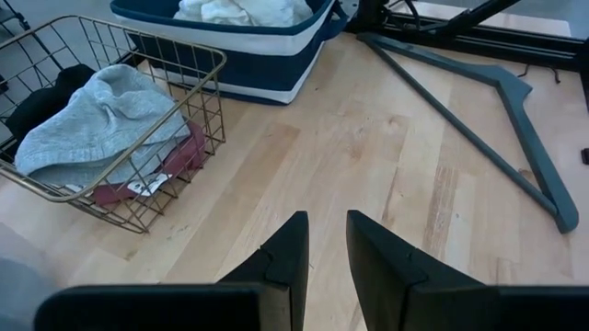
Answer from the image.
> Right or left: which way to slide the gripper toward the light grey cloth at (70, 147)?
Left
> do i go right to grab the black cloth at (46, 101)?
No
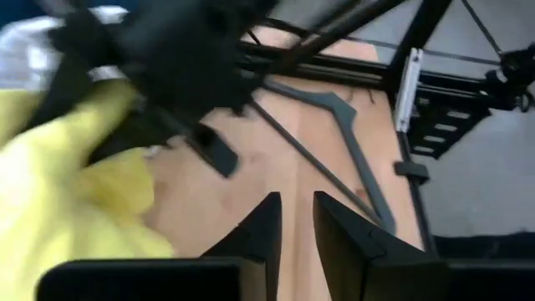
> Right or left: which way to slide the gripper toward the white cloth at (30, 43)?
Left
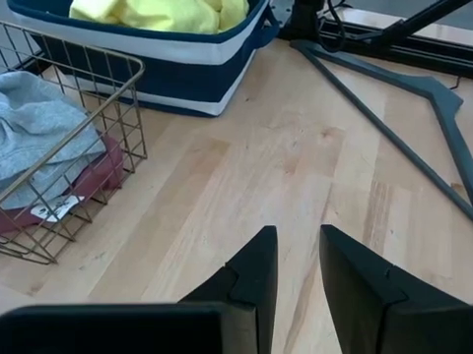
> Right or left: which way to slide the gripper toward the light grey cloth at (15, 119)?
Left
